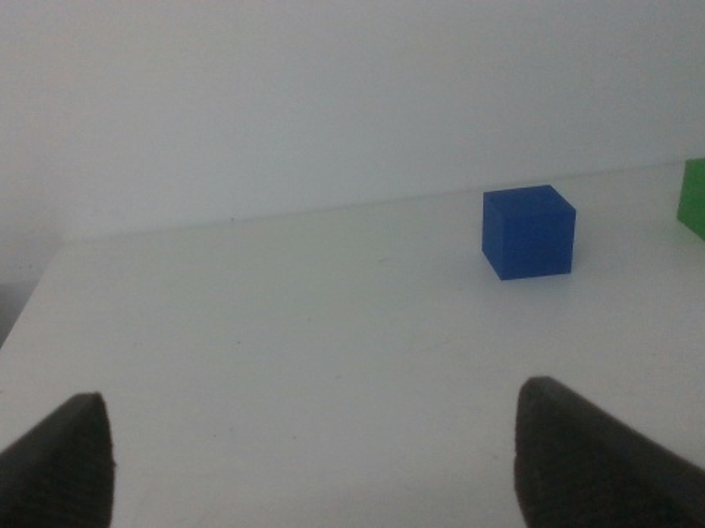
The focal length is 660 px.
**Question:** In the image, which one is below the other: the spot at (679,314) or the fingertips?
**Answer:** the fingertips

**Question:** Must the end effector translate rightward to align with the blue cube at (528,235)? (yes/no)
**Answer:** yes

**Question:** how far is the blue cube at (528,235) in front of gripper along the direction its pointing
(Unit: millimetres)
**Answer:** 349

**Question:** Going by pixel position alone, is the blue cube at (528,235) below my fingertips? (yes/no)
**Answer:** no

